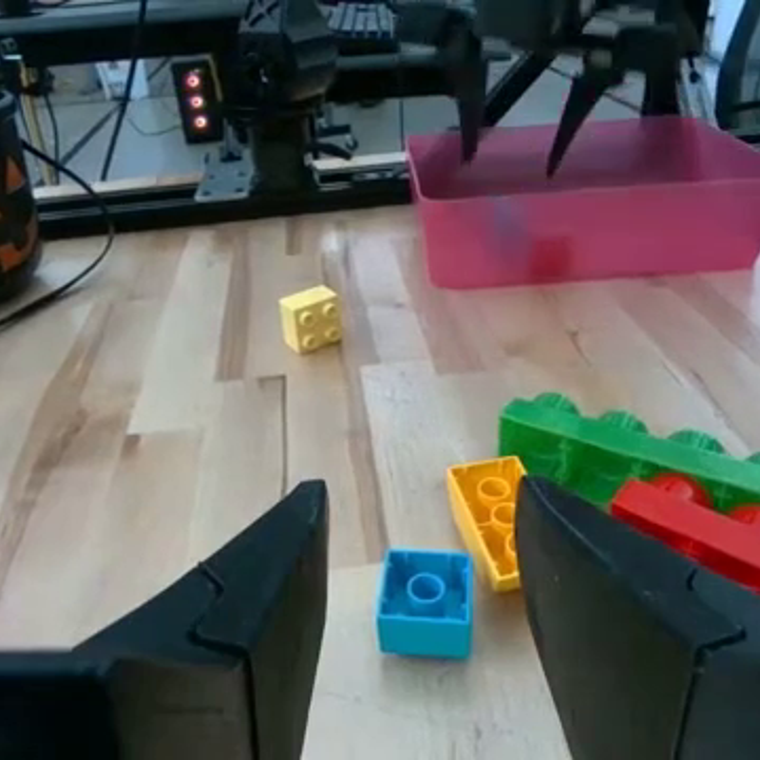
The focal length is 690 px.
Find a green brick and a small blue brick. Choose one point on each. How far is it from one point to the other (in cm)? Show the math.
Green brick: pixel (655, 452), depth: about 27.6 cm
Small blue brick: pixel (423, 602), depth: about 23.3 cm
Offset in the image plane: about 10.8 cm
Depth offset = 27.6 - 23.3 = 4.3 cm
Total distance = sqrt(offset in the image plane^2 + depth offset^2) = sqrt(10.8^2 + 4.3^2) = 11.6 cm
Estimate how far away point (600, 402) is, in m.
0.361
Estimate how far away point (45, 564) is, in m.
0.289
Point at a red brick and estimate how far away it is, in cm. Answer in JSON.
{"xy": [708, 530], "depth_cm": 24.0}
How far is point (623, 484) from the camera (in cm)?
28.7
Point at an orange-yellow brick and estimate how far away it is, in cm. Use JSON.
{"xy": [486, 518], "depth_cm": 26.9}
